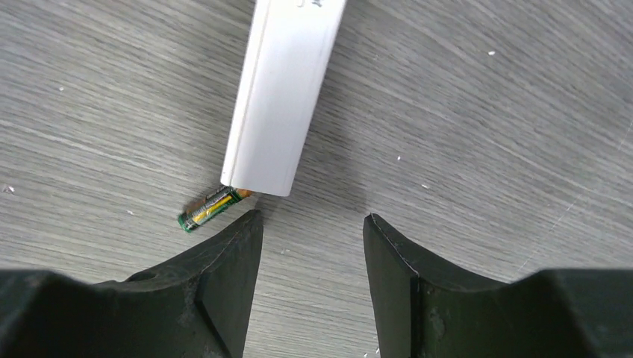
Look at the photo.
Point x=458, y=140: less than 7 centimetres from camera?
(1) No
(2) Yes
(1)
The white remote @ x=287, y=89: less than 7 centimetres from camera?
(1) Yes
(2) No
(2)
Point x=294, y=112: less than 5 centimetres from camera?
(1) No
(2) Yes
(1)
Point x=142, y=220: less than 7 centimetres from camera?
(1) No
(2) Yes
(1)
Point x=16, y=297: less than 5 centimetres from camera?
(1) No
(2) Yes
(2)
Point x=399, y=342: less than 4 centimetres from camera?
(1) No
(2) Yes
(1)
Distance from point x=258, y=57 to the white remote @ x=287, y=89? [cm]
1.3 centimetres.
